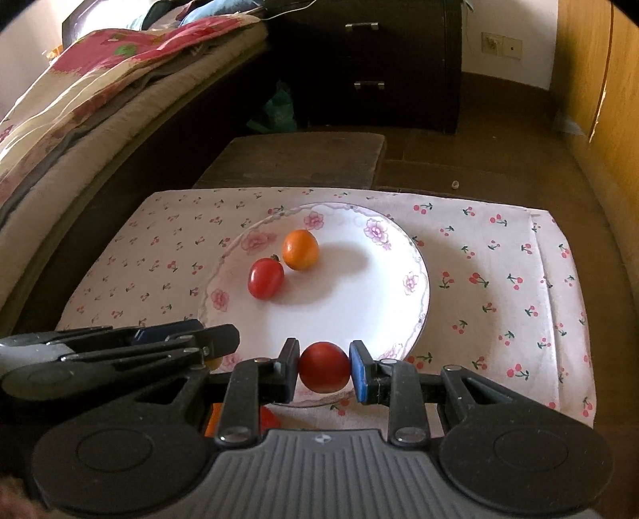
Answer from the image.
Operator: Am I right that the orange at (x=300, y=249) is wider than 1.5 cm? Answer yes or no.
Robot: Yes
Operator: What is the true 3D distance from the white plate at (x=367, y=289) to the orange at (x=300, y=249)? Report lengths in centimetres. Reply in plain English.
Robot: 6.6 cm
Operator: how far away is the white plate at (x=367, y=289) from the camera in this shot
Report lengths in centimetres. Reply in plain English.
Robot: That's 25.0 cm.
